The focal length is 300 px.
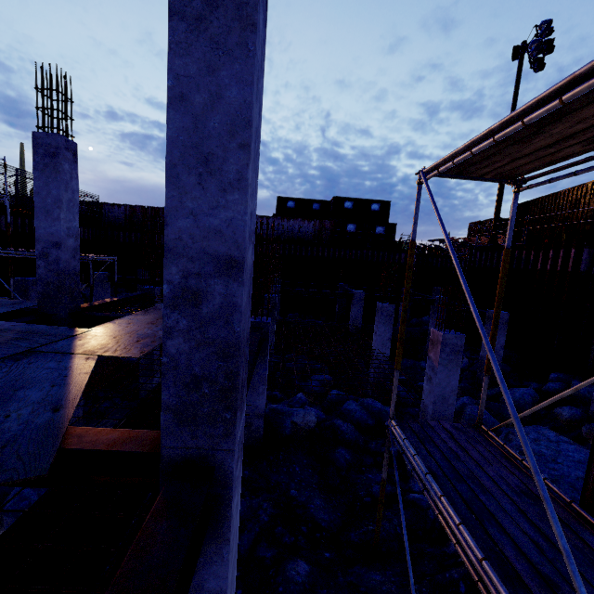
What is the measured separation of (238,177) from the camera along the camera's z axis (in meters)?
2.17

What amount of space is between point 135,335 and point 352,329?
13667 mm

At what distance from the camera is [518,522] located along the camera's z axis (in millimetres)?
3078

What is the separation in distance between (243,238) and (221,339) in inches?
31.3

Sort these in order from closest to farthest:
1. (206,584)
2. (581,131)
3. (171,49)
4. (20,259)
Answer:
(171,49) < (206,584) < (581,131) < (20,259)

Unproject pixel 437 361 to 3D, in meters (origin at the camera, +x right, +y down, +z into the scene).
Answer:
(3.66, 1.68, 7.73)

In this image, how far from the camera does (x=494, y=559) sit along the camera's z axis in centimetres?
269

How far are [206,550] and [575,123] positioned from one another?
5078mm

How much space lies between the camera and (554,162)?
12.1 feet

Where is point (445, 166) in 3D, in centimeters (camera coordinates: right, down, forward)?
(185, -162, 368)

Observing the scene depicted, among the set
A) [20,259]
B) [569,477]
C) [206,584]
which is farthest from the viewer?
[20,259]

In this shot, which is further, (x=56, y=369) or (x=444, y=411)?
(x=444, y=411)

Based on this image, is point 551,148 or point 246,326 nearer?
point 246,326

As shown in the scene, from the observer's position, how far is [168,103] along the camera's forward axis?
2096 mm

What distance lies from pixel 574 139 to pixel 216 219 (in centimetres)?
370

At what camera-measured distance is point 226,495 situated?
250cm

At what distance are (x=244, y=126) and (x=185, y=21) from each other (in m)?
0.77

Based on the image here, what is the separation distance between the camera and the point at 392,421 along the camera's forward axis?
4.82 meters

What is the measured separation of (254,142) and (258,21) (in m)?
0.77

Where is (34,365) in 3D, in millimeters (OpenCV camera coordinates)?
(-3631, 945, 4113)

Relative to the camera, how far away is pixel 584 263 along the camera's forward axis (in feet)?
37.9

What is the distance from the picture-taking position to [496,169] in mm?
4074
